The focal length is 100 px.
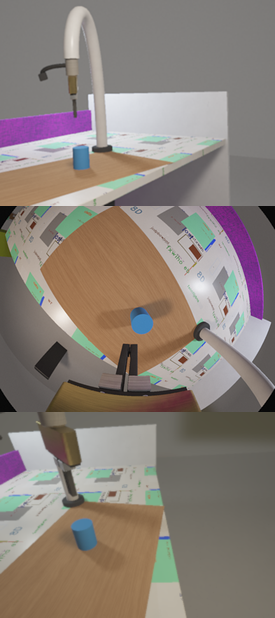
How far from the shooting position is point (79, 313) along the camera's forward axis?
291 millimetres

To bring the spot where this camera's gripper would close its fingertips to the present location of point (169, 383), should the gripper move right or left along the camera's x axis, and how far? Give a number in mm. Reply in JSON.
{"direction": "right", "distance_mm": 200}

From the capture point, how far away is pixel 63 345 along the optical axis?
1.291 metres

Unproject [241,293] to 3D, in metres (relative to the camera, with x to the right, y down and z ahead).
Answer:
(0.651, -0.098, 0.362)

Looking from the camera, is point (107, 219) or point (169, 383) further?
point (169, 383)

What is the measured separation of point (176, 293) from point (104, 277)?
23.4 cm

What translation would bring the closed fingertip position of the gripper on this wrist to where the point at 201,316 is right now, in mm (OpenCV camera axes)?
(279, -25, 211)

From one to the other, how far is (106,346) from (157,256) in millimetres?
354

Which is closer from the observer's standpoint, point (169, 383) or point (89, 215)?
point (89, 215)

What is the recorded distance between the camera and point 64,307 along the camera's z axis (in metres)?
0.279

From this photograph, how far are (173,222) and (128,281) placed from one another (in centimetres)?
28.0

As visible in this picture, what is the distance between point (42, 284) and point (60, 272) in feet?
0.364

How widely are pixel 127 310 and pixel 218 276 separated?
42.0 cm

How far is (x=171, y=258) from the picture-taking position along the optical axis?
10.99 inches

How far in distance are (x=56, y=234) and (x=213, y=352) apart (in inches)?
38.73

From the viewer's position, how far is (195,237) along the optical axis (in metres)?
0.262

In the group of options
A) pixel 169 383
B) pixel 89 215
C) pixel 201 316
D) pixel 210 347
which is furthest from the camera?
pixel 169 383

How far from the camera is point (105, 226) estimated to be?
226 mm

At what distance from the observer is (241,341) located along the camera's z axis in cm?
42.7

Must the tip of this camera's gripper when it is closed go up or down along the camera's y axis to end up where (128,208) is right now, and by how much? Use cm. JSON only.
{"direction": "up", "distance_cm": 40.3}

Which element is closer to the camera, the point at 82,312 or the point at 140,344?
the point at 82,312

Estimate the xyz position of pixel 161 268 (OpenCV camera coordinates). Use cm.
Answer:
(7.5, -12.7, 28.5)

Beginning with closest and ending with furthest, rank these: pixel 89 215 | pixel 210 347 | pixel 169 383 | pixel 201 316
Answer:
pixel 89 215
pixel 201 316
pixel 210 347
pixel 169 383

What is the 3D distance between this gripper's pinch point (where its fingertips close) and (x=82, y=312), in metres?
0.232

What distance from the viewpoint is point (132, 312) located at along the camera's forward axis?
287 mm

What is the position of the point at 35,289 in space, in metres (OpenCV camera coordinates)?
(-0.410, -0.081, 0.240)

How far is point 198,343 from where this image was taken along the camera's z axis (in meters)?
0.391
